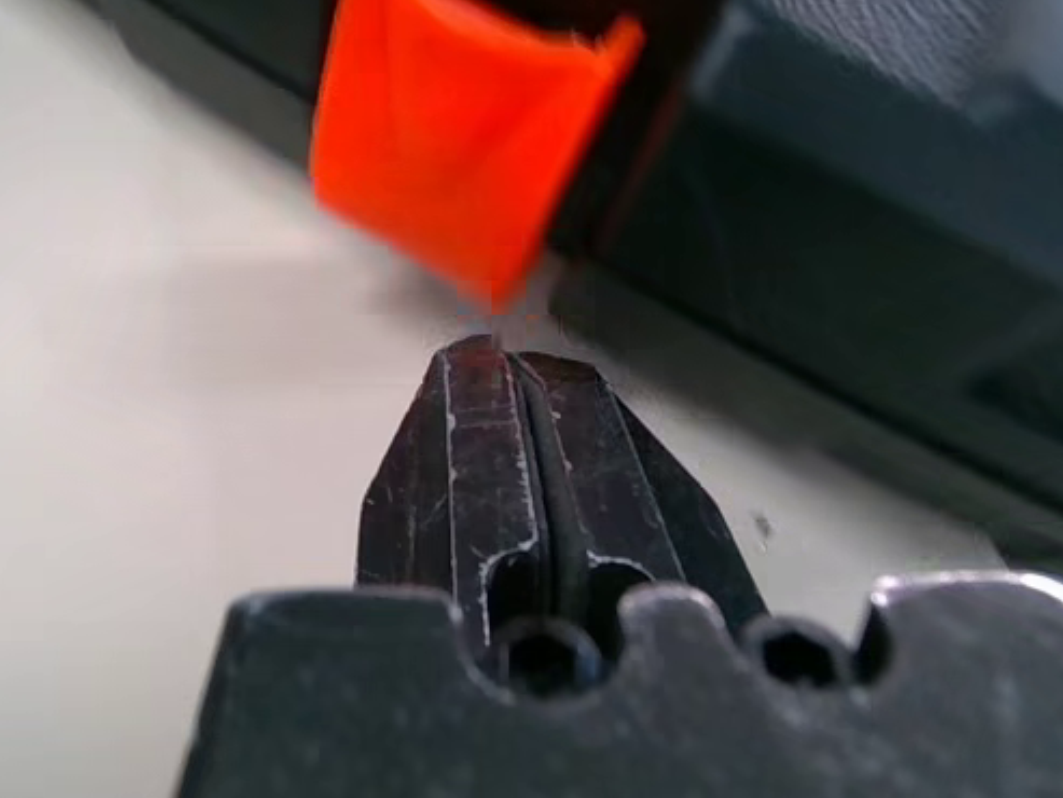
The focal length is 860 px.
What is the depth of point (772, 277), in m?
0.083
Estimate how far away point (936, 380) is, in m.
0.085
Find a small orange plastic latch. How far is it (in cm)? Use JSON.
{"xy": [460, 113], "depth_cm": 8.4}
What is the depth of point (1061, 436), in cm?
8.4
